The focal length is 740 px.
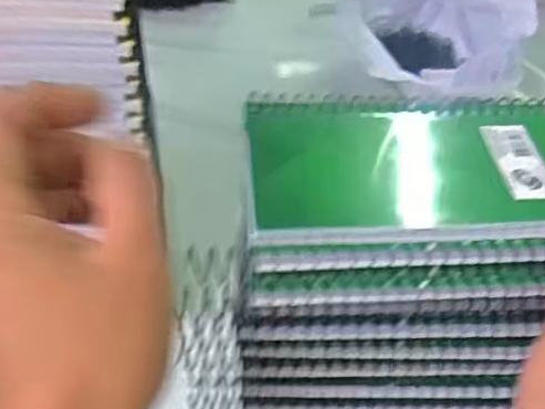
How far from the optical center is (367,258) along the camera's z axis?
0.248 metres

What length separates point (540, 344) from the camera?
24.2cm

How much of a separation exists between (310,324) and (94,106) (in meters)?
0.105

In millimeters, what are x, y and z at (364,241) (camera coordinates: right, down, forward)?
(32, 13, 253)

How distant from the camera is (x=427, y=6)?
984mm

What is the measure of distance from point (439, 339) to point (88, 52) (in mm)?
259

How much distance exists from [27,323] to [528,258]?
0.164 meters

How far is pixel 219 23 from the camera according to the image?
3.527 ft

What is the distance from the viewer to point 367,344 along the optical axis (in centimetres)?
27.6

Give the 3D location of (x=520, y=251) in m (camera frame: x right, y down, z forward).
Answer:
(0.087, 0.016, 0.254)

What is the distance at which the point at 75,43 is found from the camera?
428mm

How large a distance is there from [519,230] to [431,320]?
0.151 feet

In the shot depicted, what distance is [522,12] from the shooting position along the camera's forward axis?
818mm

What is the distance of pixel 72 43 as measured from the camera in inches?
16.87

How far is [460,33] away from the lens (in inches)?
38.30

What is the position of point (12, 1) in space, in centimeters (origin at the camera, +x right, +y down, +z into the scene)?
(-13.0, -10.0, 41.4)

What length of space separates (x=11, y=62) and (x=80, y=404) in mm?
260

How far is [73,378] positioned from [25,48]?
0.254m
